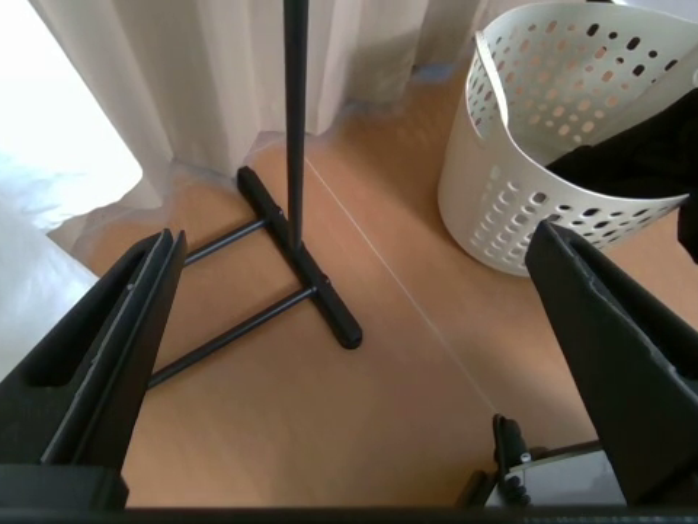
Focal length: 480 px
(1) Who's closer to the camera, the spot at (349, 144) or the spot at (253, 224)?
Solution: The spot at (253, 224).
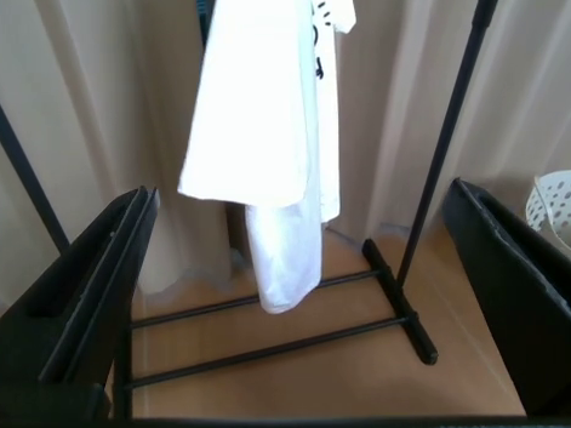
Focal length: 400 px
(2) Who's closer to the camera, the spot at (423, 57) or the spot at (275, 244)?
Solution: The spot at (275, 244).
